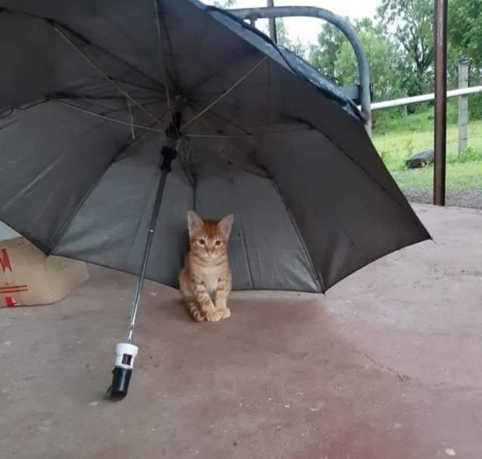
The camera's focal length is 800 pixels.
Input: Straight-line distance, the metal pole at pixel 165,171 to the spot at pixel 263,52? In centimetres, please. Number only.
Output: 44.9
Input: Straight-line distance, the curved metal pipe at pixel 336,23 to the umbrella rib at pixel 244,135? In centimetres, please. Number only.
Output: 61.6
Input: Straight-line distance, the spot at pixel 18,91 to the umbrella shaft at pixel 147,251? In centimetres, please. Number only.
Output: 38.5
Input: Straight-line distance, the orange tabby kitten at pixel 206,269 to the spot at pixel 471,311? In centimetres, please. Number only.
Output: 58.5
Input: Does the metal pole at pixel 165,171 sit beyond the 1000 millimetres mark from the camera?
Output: yes
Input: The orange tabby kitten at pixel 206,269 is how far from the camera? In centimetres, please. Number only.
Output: 180.7
